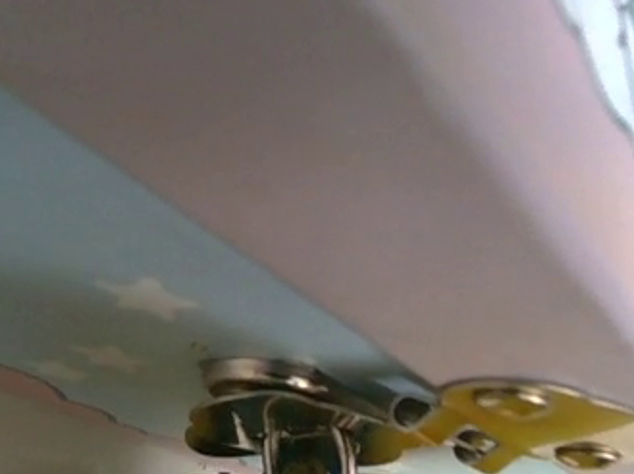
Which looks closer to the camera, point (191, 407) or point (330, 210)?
point (330, 210)

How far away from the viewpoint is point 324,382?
0.239ft

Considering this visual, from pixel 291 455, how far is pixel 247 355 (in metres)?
0.011

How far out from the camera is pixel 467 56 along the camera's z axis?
0.040 meters

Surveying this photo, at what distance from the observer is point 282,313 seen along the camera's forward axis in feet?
0.202

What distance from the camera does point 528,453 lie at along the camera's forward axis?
0.274ft

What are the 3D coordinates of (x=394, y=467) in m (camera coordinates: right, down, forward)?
(0.010, 0.029, 0.096)

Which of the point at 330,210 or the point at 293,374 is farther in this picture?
the point at 293,374

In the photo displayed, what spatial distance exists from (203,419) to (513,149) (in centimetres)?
5.0

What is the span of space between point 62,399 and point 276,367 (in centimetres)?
3.3

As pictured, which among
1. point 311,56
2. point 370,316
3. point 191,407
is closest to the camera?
point 311,56

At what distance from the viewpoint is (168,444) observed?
105 mm

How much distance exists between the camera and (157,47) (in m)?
0.037

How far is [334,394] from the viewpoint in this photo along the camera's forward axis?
7.3cm

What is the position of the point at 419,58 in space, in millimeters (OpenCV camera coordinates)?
(5, -9, 37)

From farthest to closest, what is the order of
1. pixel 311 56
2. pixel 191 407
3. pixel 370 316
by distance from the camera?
1. pixel 191 407
2. pixel 370 316
3. pixel 311 56

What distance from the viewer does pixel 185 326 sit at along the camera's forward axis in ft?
0.218

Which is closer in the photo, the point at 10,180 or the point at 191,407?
the point at 10,180

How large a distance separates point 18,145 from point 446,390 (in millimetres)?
44

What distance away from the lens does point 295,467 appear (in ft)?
0.234

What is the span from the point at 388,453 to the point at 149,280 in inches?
1.59

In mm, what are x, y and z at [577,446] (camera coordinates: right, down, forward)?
(27, 22, 80)
